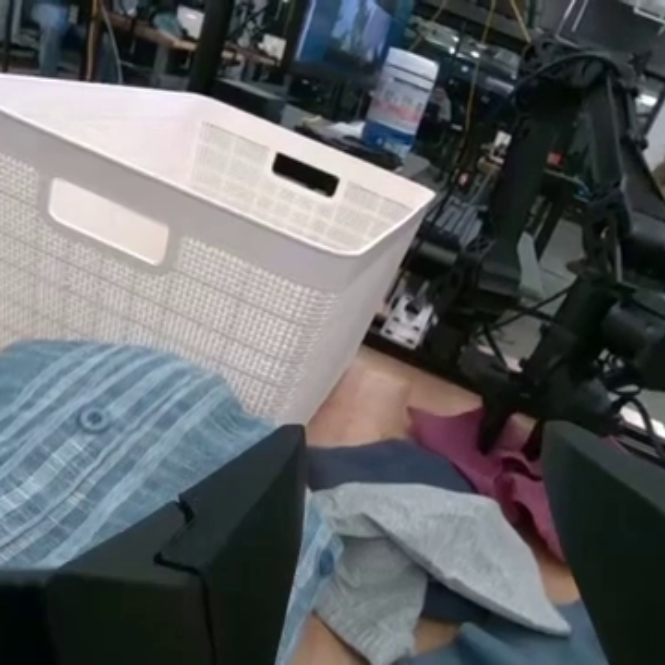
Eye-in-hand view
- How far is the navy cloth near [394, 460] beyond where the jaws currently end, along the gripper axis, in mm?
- 360 mm
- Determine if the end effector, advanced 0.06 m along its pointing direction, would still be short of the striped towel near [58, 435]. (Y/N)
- Y
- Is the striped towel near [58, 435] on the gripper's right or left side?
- left
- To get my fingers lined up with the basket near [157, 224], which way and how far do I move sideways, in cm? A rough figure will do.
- 13 cm to the left
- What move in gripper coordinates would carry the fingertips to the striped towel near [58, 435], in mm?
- 153 mm to the left, 81 mm down, 148 mm forward
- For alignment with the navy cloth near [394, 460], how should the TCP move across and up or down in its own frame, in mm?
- 14 mm to the right, 224 mm down
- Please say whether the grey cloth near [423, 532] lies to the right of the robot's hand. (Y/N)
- Y
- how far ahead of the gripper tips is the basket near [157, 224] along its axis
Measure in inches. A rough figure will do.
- 10 in
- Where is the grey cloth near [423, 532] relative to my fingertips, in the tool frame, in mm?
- 28 mm to the right, 199 mm down, 230 mm forward
